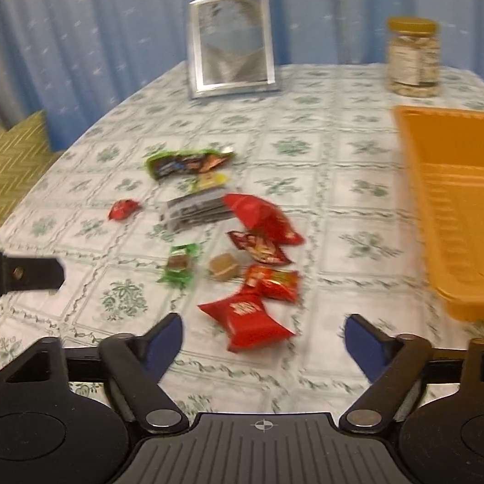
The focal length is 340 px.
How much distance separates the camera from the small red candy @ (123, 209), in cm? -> 36.6cm
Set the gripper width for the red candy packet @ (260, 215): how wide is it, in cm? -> 2.8cm
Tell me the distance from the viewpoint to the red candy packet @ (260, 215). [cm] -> 27.4cm
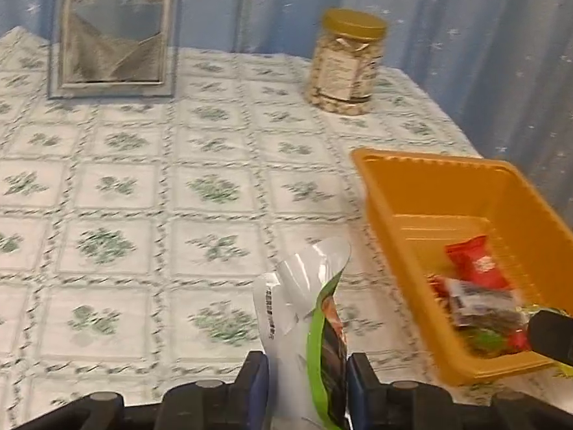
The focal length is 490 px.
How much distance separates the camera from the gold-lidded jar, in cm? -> 63.7cm
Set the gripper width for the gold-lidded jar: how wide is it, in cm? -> 9.4cm
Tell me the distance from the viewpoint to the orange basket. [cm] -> 52.3cm
